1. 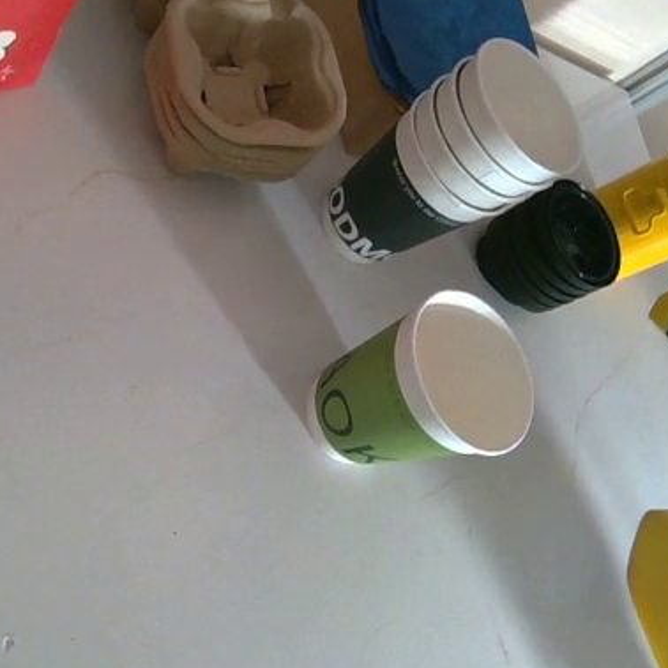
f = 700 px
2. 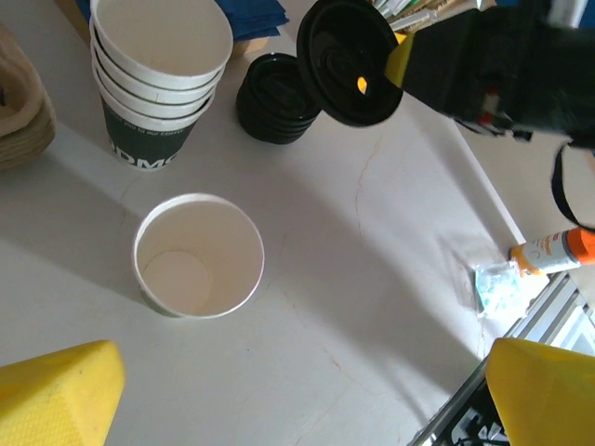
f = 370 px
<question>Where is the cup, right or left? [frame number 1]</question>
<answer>right</answer>
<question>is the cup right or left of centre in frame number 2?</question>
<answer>left</answer>
